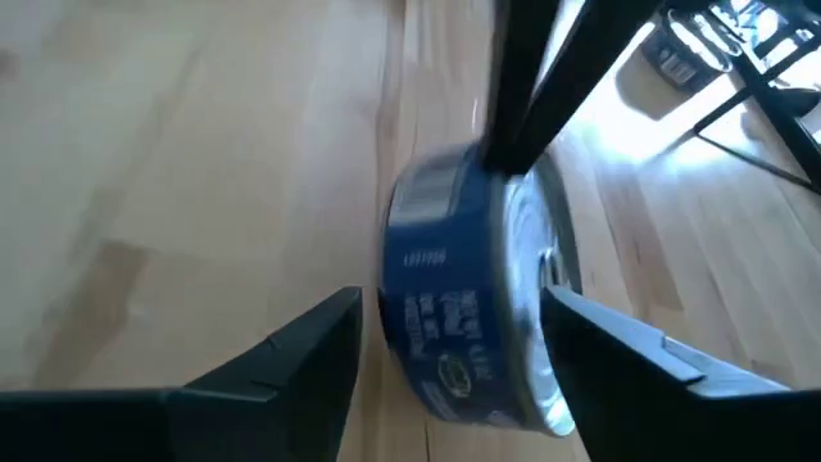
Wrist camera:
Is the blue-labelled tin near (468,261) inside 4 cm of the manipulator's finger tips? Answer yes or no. Yes.
